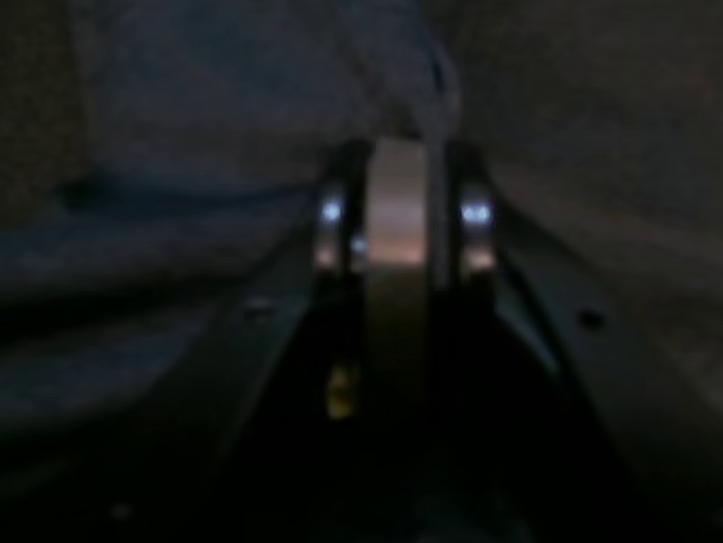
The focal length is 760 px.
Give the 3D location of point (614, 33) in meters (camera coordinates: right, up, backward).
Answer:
(0.072, 0.068, -0.209)

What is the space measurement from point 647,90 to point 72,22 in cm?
16.1

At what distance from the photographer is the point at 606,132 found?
0.687ft

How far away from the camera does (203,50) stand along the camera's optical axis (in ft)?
0.662

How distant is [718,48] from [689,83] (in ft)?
0.043

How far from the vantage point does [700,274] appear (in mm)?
209

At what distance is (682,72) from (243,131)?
0.124 meters

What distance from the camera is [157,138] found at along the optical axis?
0.203 metres

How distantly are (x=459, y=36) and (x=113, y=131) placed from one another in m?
0.098

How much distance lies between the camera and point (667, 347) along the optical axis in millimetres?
210

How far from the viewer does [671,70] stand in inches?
8.20

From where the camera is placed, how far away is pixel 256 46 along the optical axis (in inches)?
7.90

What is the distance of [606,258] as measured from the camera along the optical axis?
0.690 ft

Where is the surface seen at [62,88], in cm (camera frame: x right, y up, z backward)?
(-8.2, 5.1, -21.5)

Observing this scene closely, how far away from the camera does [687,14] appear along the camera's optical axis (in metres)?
0.207

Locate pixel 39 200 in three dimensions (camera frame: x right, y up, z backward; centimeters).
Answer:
(-8.9, 2.0, -21.7)
